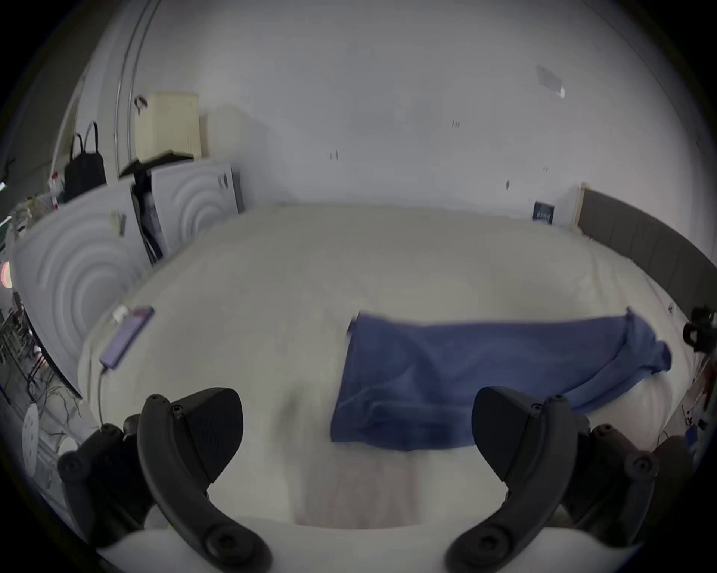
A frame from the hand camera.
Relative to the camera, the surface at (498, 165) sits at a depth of 88.2 cm.
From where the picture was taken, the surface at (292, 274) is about 39.7 cm away.
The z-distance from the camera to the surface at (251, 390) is 19.9 cm.
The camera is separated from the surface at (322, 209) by 88.5 cm.
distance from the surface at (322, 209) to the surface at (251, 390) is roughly 82.7 cm
